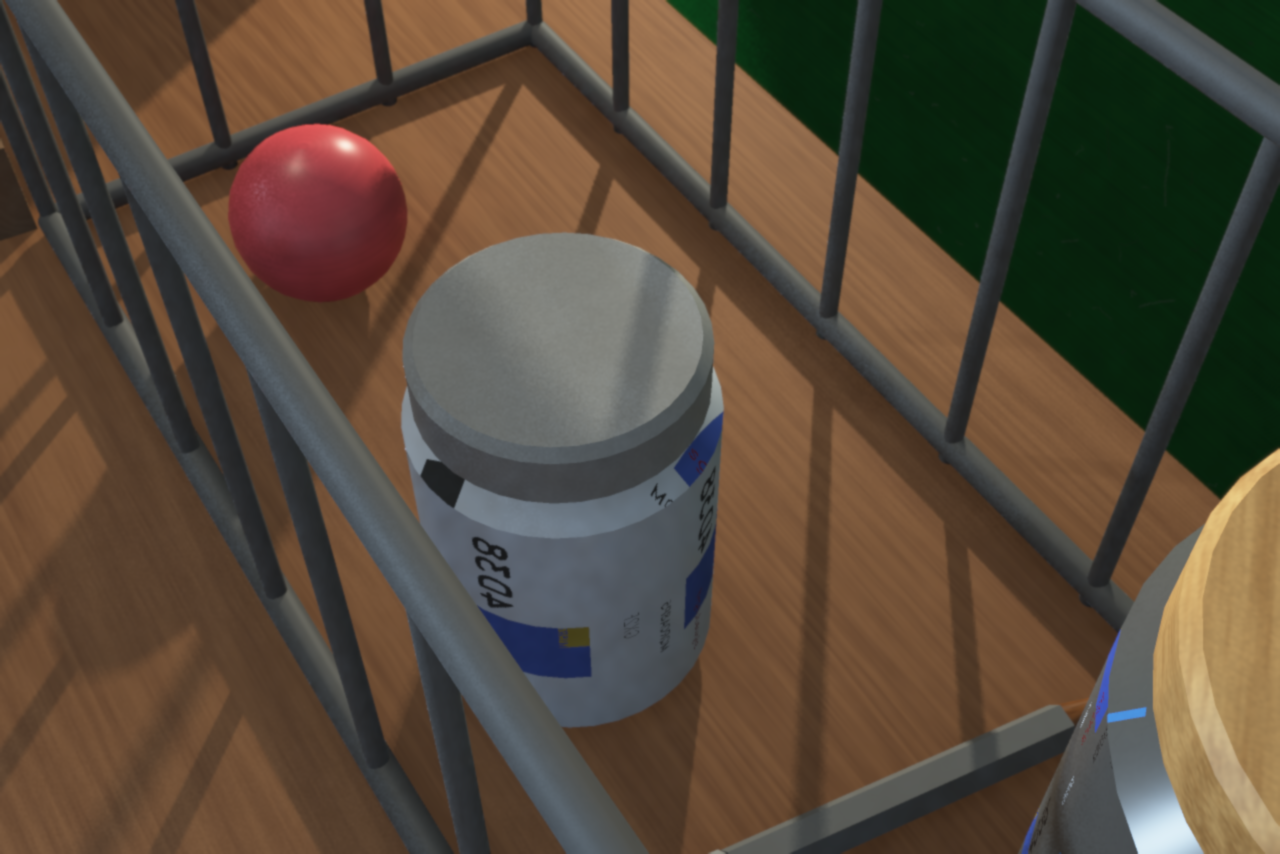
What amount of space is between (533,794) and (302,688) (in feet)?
0.581

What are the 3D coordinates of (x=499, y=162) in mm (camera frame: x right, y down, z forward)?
(-40, -76, 440)

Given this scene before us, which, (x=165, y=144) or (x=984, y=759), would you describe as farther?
(x=165, y=144)

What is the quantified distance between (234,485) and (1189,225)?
52.5 cm

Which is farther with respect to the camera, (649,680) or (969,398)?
(969,398)

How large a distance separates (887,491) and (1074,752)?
0.552 ft

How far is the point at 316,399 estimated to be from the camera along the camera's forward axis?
0.200 m

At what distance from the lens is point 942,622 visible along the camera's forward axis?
34.3 cm

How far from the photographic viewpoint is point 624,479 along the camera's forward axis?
262 millimetres

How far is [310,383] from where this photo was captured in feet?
0.663

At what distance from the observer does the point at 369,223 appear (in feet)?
1.242

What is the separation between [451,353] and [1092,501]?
6.82 inches

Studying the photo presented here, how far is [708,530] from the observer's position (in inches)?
11.67

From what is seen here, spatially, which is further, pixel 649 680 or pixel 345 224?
pixel 345 224

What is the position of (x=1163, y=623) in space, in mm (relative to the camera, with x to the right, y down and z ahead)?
(61, 23, 179)

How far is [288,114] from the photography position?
17.36 inches

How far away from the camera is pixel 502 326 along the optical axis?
0.271 meters

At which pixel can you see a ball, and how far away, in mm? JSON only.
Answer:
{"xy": [317, 213], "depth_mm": 372}
